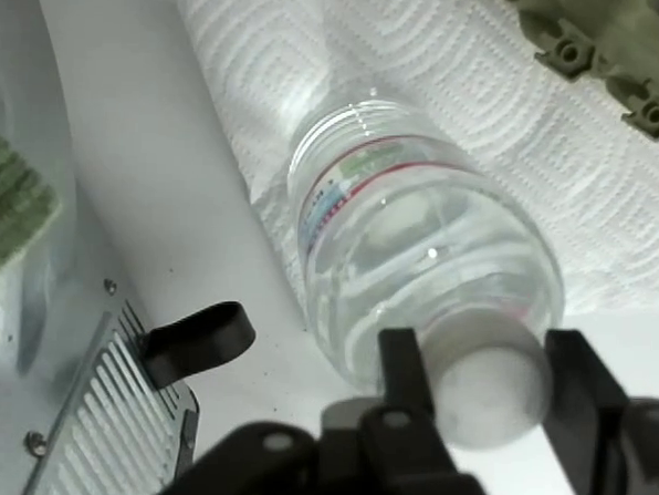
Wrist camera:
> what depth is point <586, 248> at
About 373 millimeters
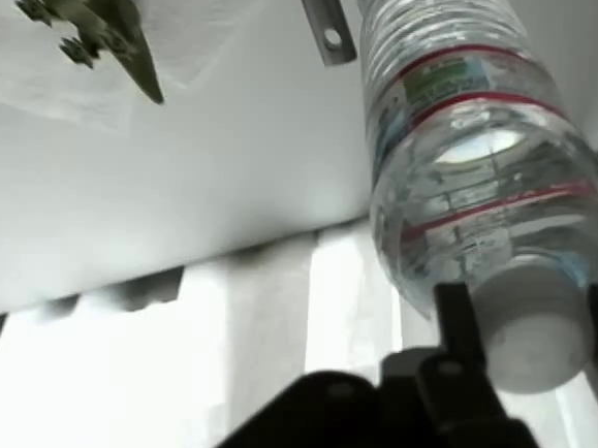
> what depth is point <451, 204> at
About 180 millimeters
